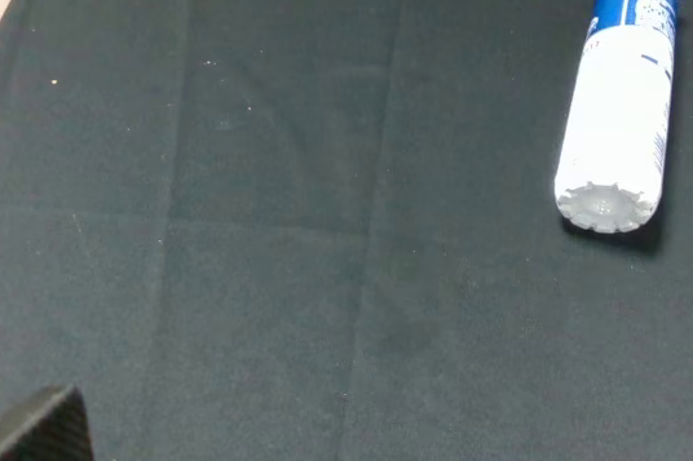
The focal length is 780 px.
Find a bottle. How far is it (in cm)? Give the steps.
Location: (613, 154)
Edges: (576, 81), (670, 91)
Span in the image = √((670 − 576)² + (91 − 81)²) = 95 px
Actual span ≈ 4.7 cm
Distance = focal length × actual span / span in the image = 780 × 4.7 / 95 = 38.6 cm
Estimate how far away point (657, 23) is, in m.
0.421
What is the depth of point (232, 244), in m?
0.396
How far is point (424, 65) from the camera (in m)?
0.462
